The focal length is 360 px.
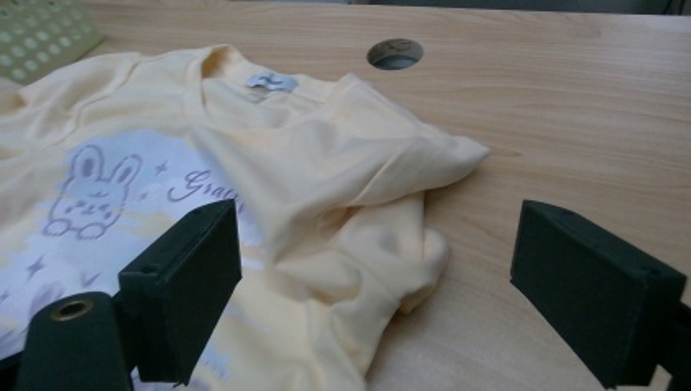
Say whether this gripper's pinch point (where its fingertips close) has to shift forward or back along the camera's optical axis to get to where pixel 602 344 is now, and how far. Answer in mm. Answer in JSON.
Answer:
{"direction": "back", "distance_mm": 42}

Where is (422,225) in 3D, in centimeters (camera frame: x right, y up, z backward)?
(4.5, -1.8, -20.4)

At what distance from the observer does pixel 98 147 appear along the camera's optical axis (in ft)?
0.89

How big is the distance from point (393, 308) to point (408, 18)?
0.939ft

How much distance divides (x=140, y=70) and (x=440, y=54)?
28.5 centimetres

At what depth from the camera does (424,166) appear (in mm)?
200

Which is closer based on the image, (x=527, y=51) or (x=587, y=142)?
(x=587, y=142)

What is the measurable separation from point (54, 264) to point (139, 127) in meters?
0.12

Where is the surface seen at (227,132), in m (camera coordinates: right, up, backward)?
(-0.093, 0.049, -0.281)

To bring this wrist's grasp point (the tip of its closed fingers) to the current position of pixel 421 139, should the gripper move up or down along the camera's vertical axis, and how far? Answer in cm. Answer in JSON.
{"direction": "up", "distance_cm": 3.8}

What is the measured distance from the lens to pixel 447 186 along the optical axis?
219 mm

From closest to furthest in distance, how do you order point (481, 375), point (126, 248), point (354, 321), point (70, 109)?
point (481, 375), point (354, 321), point (126, 248), point (70, 109)

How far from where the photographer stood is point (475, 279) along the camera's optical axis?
182mm

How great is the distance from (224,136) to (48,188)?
13.9 centimetres

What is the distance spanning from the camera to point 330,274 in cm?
19.3

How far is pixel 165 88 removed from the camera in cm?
32.9

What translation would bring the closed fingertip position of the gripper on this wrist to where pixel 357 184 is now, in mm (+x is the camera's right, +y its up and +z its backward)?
(-2, 12, -79)

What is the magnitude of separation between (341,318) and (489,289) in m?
0.08

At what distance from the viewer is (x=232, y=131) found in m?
0.28

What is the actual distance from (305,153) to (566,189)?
0.16 m

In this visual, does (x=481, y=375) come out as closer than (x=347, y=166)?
Yes

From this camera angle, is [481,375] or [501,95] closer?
[481,375]

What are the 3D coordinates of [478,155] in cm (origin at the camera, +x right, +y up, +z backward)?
(7.9, 2.4, -21.1)

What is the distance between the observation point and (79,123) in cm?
32.2

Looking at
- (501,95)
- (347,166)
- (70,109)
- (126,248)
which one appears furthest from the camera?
(70,109)

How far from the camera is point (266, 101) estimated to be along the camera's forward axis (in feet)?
0.98

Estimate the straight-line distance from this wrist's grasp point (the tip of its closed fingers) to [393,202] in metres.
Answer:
0.10
